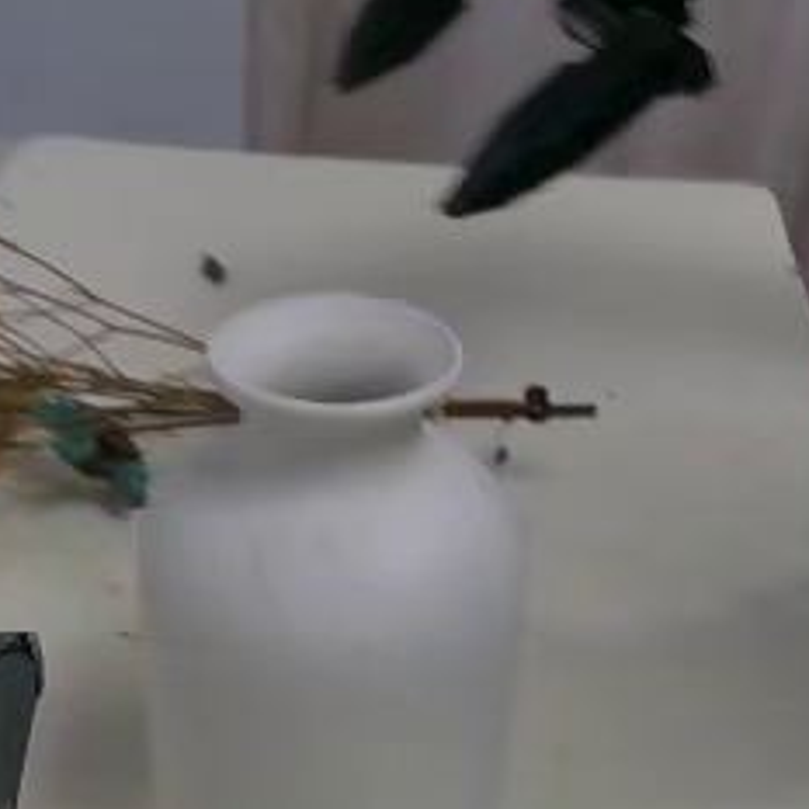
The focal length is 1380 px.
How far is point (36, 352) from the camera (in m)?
0.521
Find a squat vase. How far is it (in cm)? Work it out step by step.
Position in the image: (324, 668)
Opposite edges: (144, 649), (519, 649)
Apparent size = 519 - 144 = 375 px
True size ≈ 7.1 cm
Distance from the camera = focal length · true size / apparent size = 1380 · 7.1 / 375 = 26.1 cm
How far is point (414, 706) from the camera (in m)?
0.249
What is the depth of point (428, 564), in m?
0.241
